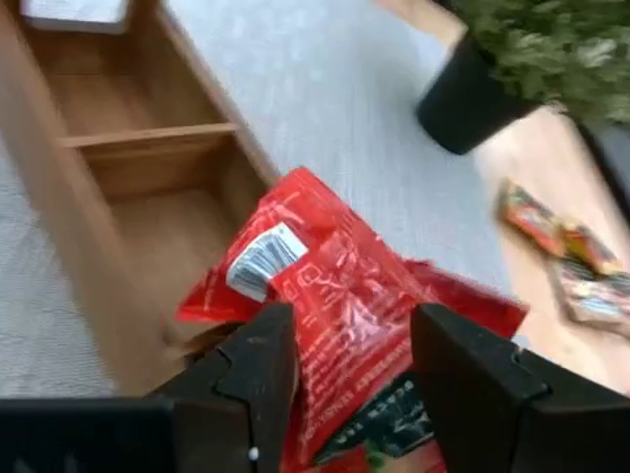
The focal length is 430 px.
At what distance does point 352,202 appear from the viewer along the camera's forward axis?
269 millimetres

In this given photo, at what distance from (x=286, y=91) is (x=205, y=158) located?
141mm

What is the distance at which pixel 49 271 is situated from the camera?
0.16m

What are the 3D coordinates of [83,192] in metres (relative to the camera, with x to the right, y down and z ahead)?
(-0.071, -0.013, 0.130)

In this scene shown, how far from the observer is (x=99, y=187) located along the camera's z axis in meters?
0.16

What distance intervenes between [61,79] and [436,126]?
280mm

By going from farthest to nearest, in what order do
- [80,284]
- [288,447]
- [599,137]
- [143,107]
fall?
1. [599,137]
2. [143,107]
3. [80,284]
4. [288,447]

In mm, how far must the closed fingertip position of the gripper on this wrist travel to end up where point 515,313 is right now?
42

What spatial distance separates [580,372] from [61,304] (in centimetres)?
31.7

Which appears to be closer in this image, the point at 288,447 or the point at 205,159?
the point at 288,447

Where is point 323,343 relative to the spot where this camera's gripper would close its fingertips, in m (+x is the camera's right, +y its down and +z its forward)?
(-0.008, 0.006, -0.008)

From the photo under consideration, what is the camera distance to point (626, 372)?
322 millimetres

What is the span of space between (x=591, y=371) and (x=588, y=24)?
0.749 ft

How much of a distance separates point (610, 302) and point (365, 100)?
26.6cm

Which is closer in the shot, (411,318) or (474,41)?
(411,318)

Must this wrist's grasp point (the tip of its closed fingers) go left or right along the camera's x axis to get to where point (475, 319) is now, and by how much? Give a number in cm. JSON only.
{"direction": "right", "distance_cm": 3.2}

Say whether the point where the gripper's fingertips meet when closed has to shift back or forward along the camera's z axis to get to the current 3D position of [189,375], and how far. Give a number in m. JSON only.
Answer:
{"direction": "back", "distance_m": 0.044}

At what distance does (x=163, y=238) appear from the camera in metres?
0.18

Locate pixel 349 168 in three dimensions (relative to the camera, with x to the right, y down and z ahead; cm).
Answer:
(2.3, -4.6, 28.8)

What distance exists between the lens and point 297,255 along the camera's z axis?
0.376 ft

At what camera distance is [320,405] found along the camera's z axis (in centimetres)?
9.5

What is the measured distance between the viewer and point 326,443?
0.309 ft

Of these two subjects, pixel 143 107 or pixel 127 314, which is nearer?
pixel 127 314

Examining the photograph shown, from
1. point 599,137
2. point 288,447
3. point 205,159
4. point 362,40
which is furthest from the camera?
point 599,137

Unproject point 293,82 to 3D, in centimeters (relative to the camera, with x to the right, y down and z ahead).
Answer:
(-1.6, -11.3, 31.2)

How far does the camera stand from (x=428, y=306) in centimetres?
9.8

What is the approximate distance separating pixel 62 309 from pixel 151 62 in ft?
0.41
